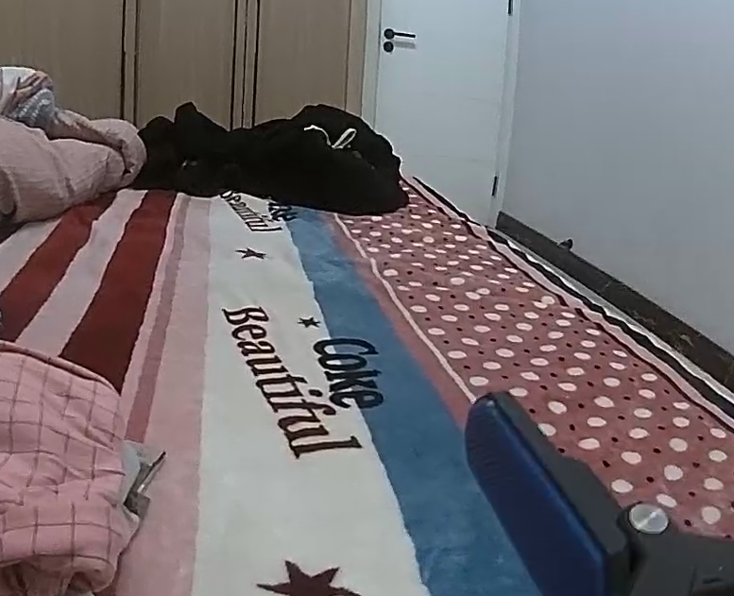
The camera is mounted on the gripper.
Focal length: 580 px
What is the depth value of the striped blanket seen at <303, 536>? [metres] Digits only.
0.36
